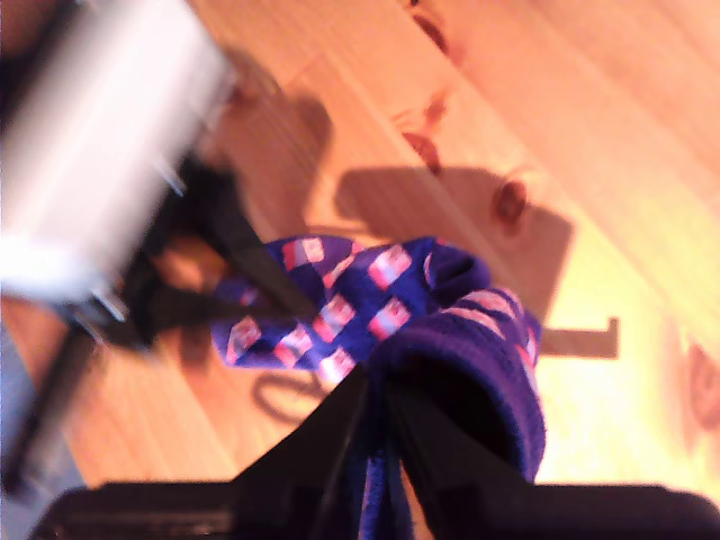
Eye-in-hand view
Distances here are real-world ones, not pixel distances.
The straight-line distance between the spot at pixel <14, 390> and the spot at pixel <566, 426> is 12.8 inches.
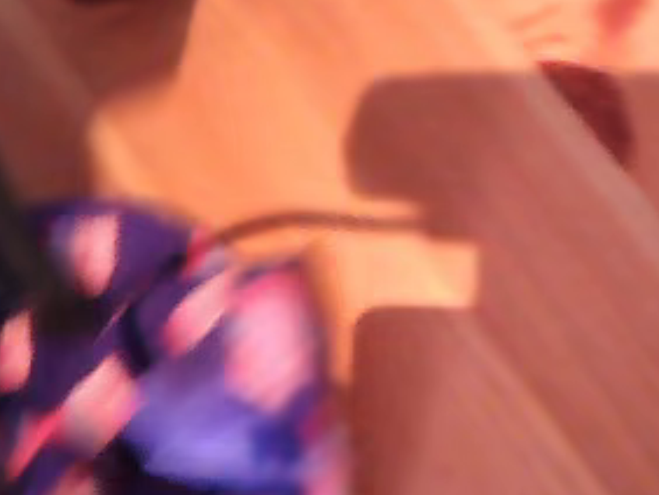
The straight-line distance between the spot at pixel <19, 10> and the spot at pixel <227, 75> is 2.6 inches.
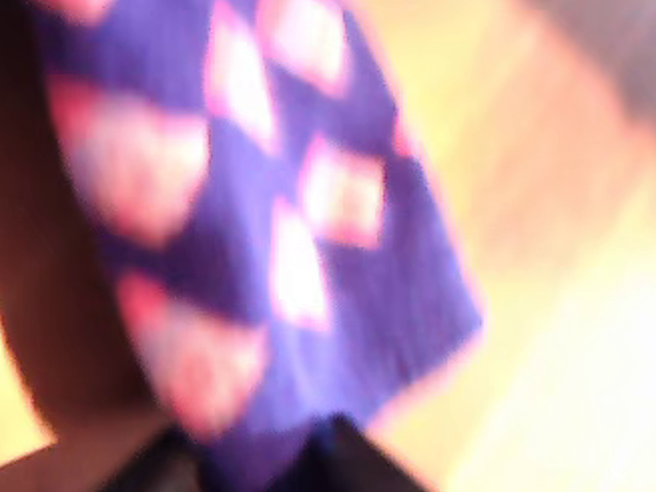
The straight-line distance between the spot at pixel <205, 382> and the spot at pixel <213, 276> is 0.6 inches.
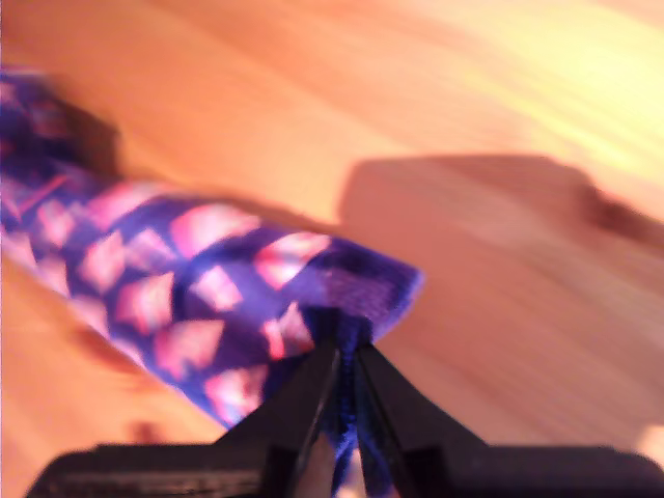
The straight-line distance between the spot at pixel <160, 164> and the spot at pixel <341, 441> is 6.2 inches.
